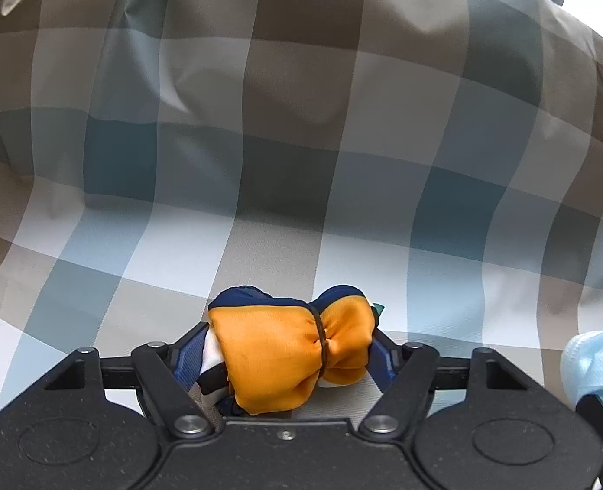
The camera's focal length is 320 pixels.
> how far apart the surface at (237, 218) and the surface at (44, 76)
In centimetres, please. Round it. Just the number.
18
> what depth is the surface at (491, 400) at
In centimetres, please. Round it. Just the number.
6
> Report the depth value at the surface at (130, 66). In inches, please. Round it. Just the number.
6
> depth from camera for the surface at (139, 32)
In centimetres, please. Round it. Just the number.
15
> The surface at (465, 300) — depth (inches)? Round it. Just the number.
8
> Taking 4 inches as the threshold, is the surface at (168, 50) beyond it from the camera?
yes
